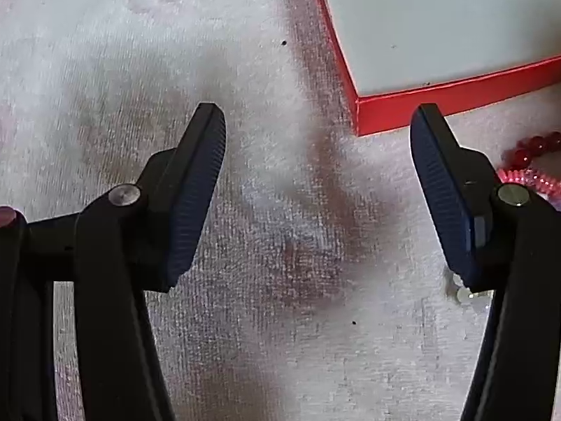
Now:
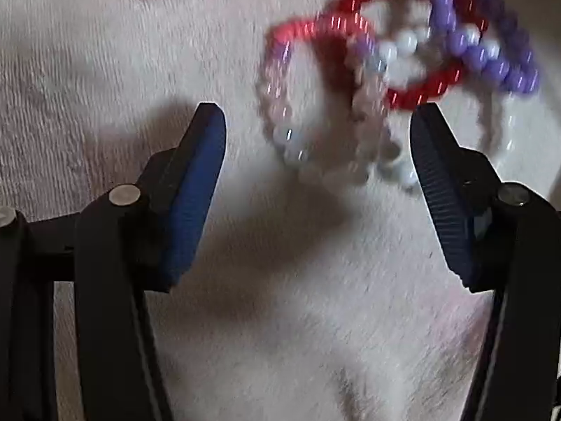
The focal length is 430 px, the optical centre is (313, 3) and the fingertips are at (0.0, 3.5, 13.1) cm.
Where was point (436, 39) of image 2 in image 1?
out of view
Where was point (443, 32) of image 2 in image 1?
out of view
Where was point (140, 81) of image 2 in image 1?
[341, 205]
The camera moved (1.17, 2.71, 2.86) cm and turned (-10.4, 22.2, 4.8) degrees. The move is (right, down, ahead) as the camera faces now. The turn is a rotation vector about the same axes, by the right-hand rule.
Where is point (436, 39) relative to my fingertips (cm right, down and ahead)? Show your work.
Same point in image 1: out of view, so can't triangulate
Depth ≈ 14.7 cm
Right of the camera = (x - centre x) · depth / focal length = (436 - 313) · 14.7 / 430 = 4.2 cm
Down from the camera = (y - centre y) · depth / focal length = (39 - 3) · 14.7 / 430 = 1.2 cm
From the fingertips = (right, down, depth) - fingertips = (4.2, 1.2, 14.7) - (0.0, 3.5, 13.1) = (4.2, -2.3, 1.6) cm
If I closed now, would that point be between the fingertips? no
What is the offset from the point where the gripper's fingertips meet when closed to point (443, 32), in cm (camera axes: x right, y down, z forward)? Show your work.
Same point in image 1: out of view, so can't triangulate
Depth ≈ 14.5 cm
Right of the camera = (x - centre x) · depth / focal length = (443 - 313) · 14.5 / 430 = 4.4 cm
Down from the camera = (y - centre y) · depth / focal length = (32 - 3) · 14.5 / 430 = 1.0 cm
From the fingertips = (right, down, depth) - fingertips = (4.4, 1.0, 14.5) - (0.0, 3.5, 13.1) = (4.4, -2.5, 1.4) cm
If I closed now, would that point be between the fingertips? no
